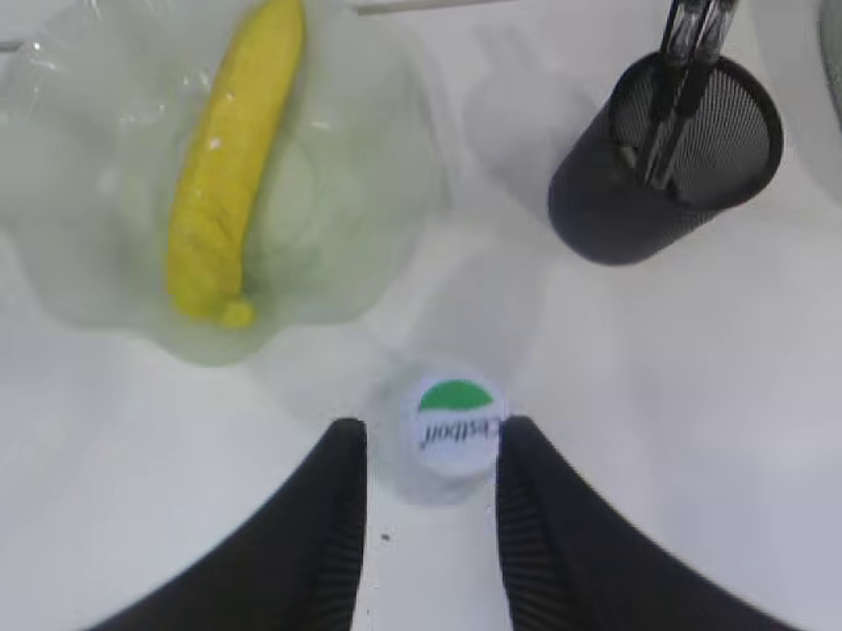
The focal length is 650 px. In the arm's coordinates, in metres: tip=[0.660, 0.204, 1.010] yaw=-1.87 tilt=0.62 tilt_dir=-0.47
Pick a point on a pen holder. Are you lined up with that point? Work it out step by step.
Pen holder: pixel (615, 220)
Where the gripper would land if lowered vertically: (403, 460)
Error right in the image ≈ 0.117 m
Error up in the image ≈ 0.120 m
Image right, in the arm's axes = (cos(yaw), sin(yaw)) = (cos(-1.87), sin(-1.87)) = (-0.295, -0.956)
Image up, in the arm's axes = (-sin(yaw), cos(yaw)) = (0.956, -0.295)
Move = error right × image right + error up × image up = 0.117 × (-0.295, -0.956) + 0.120 × (0.956, -0.295) = (0.080, -0.147) m
New position = tip + move = (0.660, 0.204) + (0.080, -0.147) = (0.740, 0.057) m
Length of the move = √(0.080² + (-0.147)²) = 0.167 m
Lined up (within 0.02 m)? 0.167 ≥ 0.02, so no
